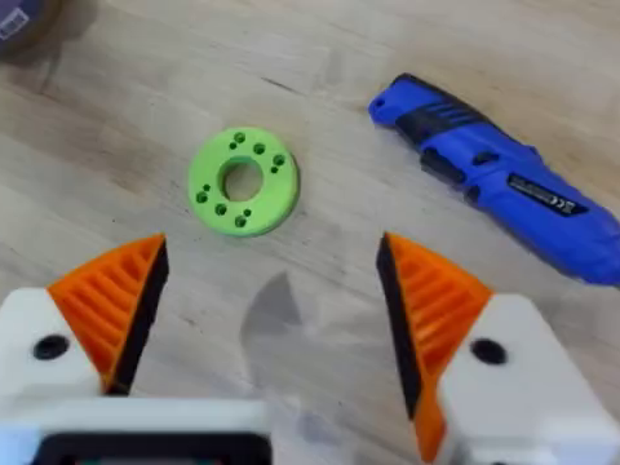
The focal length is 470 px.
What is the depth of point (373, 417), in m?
0.347
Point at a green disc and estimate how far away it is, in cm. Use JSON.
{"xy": [243, 181], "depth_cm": 39.4}
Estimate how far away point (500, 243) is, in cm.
34.9
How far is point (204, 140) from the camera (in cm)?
41.0
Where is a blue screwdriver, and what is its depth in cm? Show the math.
Pixel: (503, 175)
Opposite edges: (497, 222), (543, 163)
Span in pixels = sqrt((543 - 497)^2 + (222 - 163)^2) = 75 px
True span ≈ 4.8 cm
Distance = focal length * true span / span in pixels = 470 * 4.8 / 75 = 30.1 cm
